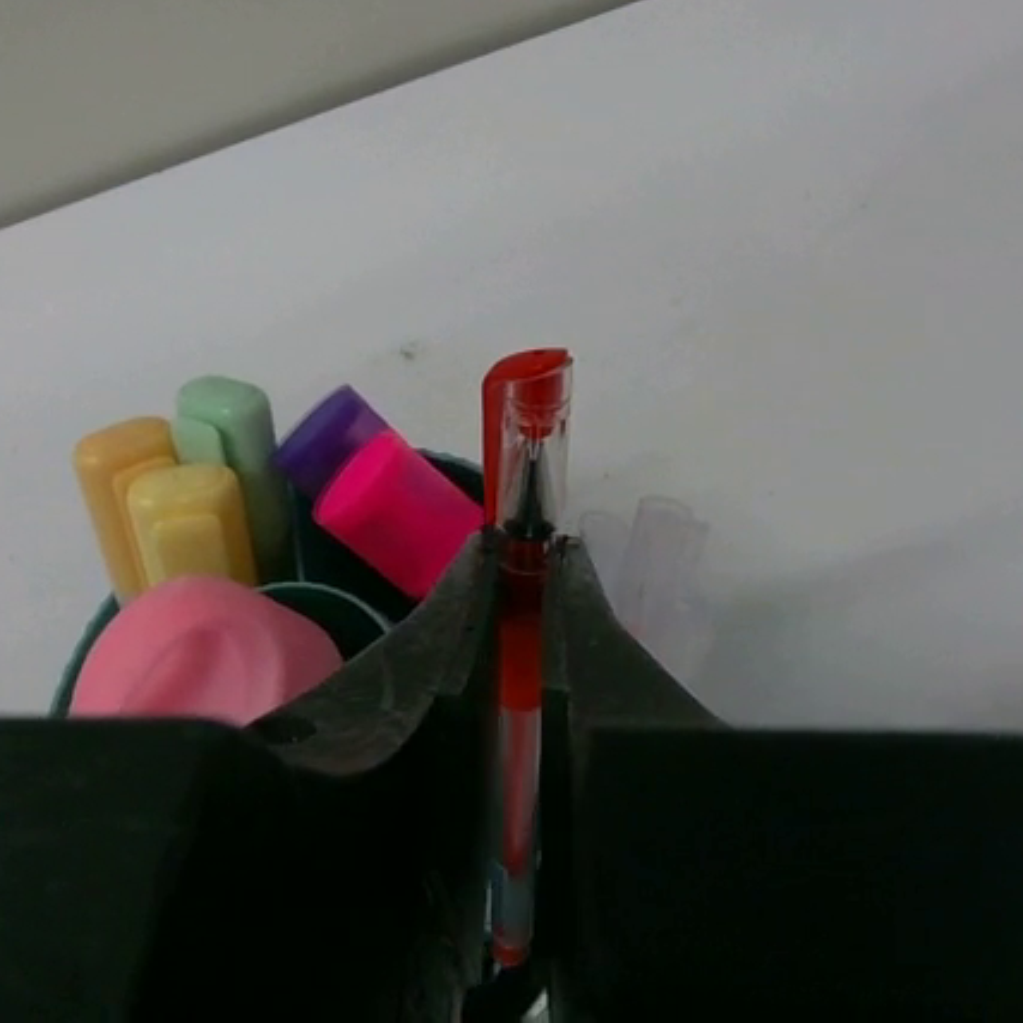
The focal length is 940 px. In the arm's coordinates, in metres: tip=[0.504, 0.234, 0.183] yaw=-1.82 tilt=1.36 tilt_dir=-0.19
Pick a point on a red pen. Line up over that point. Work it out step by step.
Red pen: pixel (528, 386)
Where the gripper would land: (525, 561)
Gap right in the picture ≈ 0.008 m
Gap up in the picture ≈ 0.016 m
Picture right, in the arm's axes = (cos(yaw), sin(yaw)) = (cos(-1.82), sin(-1.82)) = (-0.247, -0.969)
Picture up, in the arm's axes = (-sin(yaw), cos(yaw)) = (0.969, -0.247)
Move = gap right · picture right + gap up · picture up = 0.008 · (-0.247, -0.969) + 0.016 · (0.969, -0.247) = (0.014, -0.012) m
Target = tip + move = (0.504, 0.234) + (0.014, -0.012) = (0.518, 0.222) m
Length of the move = √(0.014² + (-0.012)²) = 0.018 m
Lined up already (within 0.02 m)? 0.018 < 0.02, so yes
